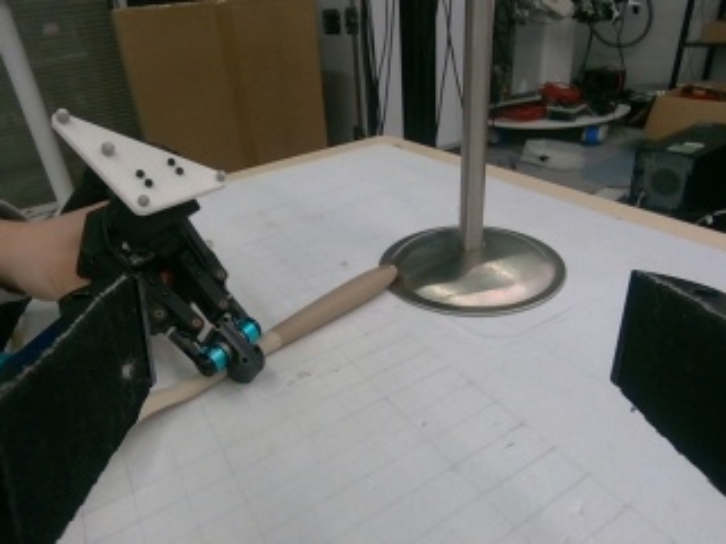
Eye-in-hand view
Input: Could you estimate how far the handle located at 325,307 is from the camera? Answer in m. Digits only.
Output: 0.35
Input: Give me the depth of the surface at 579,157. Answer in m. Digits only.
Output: 2.52
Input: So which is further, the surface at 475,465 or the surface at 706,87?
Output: surface at 706,87
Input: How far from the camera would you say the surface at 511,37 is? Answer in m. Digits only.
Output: 2.86
